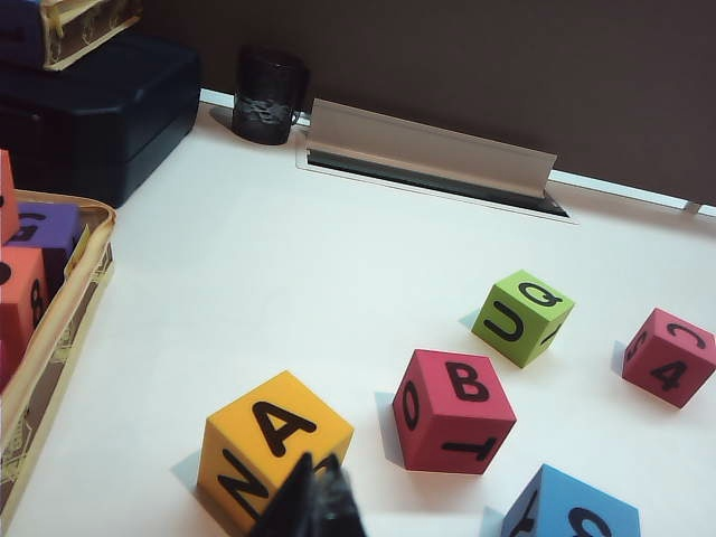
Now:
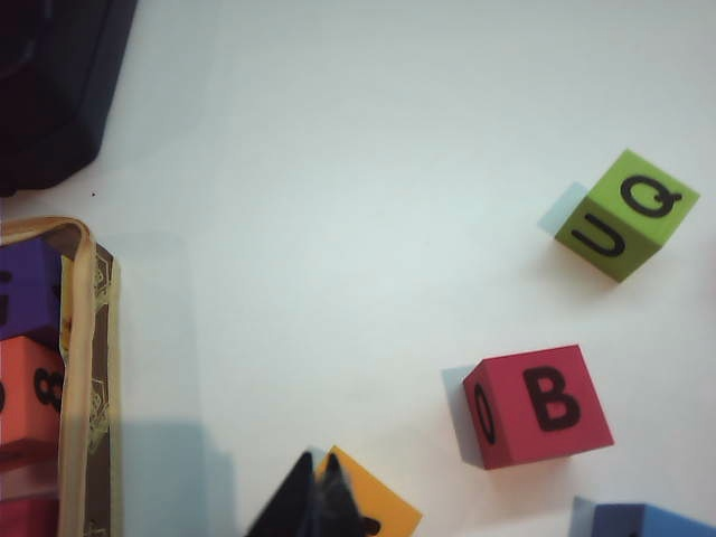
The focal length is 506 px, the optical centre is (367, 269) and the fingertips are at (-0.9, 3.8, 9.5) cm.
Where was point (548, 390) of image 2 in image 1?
[464, 377]
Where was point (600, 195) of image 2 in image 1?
[503, 286]
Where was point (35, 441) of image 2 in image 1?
[18, 320]
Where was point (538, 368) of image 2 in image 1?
[457, 363]
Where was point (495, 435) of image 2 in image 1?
[418, 415]
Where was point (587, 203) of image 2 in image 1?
[495, 290]
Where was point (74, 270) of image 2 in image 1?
[93, 235]
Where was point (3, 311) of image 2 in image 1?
[30, 234]
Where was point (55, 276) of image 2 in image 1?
[76, 233]
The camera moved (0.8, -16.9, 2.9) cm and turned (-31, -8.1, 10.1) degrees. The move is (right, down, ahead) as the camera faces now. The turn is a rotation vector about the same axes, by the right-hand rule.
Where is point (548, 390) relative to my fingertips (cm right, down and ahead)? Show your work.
Same point in image 1: (464, 377)
Lens distortion: small
Corrected for the turn = (464, 377) rotated by (31, 8.1, -10.1) degrees = (542, 67)
Shift in y = 67 - 390 = -323 px
Pixels from centre = 67 - 269 = -202 px
Depth = (focal length * move down - pixels from centre * move ahead) / shift = (506 * (-16.9) - (-202) * 2.9) / (-323) = (-8551.4 - (-585.8)) / (-323) = -7965.6 / (-323) = 24.7 cm
Right of the camera = (x - centre x) * depth / focal length = (548 - 367) * 24.7 / 506 = 8.8 cm
Down from the camera = (y - centre y) * depth / focal length = (390 - 269) * 24.7 / 506 = 5.9 cm
From the fingertips = (right, down, depth) - fingertips = (8.8, 5.9, 24.7) - (-0.9, 3.8, 9.5) = (9.7, 2.1, 15.2) cm
Between the fingers? no
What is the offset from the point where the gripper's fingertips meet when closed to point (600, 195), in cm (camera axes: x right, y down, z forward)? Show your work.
Same point in image 1: (503, 286)
Lens distortion: small
Corrected for the turn = (503, 286) rotated by (31, 8.1, -10.1) degrees = (588, -59)
Shift in y = -59 - 195 = -254 px
Pixels from centre = -59 - 269 = -328 px
Depth = (focal length * move down - pixels from centre * move ahead) / shift = (506 * (-16.9) - (-328) * 2.9) / (-254) = (-8551.4 - (-951.2)) / (-254) = -7600.2 / (-254) = 29.9 cm
Right of the camera ~ 13.6 cm
Down from the camera ~ -4.4 cm
From the fingertips = (right, down, depth) - fingertips = (13.6, -4.4, 29.9) - (-0.9, 3.8, 9.5) = (14.5, -8.2, 20.4) cm
Between the fingers? no
